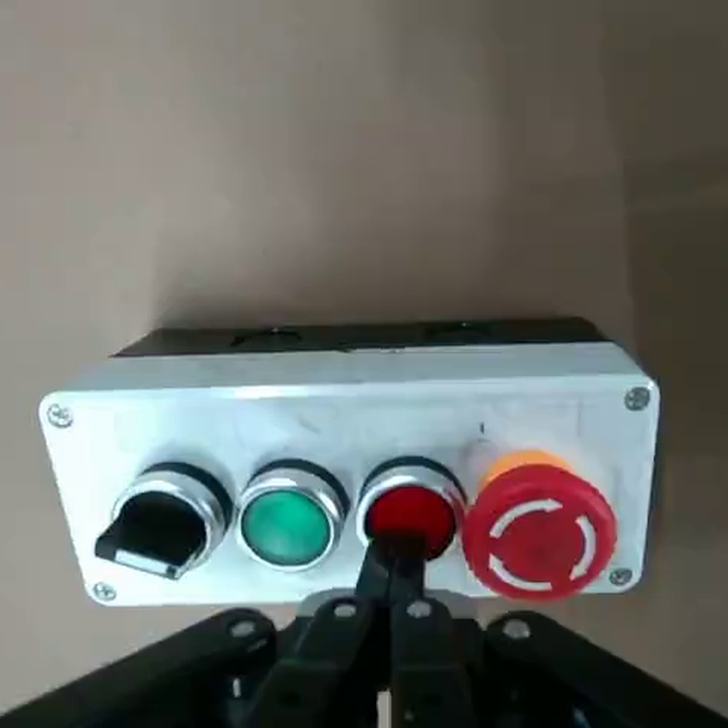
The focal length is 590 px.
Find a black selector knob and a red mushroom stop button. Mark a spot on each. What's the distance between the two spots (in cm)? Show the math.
Black selector knob: at (163, 525), depth ≈ 15.4 cm
Red mushroom stop button: at (539, 528), depth ≈ 14.5 cm
Offset in the image plane ≈ 9.7 cm
Depth offset = 15.4 - 14.5 = 0.9 cm
Total distance = sqrt(offset in the image plane^2 + depth offset^2) = sqrt(9.7^2 + 0.9^2) = 9.7 cm
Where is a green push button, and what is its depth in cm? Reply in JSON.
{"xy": [293, 525], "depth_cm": 15.8}
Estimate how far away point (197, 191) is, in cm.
20.3
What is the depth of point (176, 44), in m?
0.19
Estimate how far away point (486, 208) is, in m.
0.20
